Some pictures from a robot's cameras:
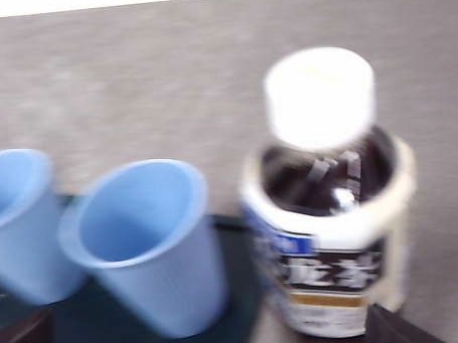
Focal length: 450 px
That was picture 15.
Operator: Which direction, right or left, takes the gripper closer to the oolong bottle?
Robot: right
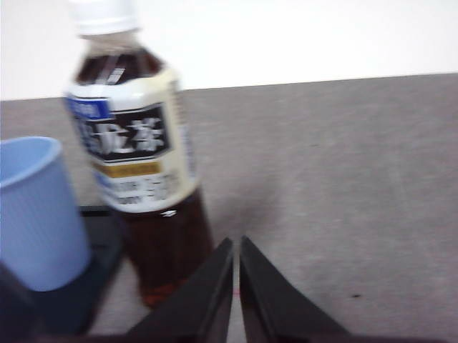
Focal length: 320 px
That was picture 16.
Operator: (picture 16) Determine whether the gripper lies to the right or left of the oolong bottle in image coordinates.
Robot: right
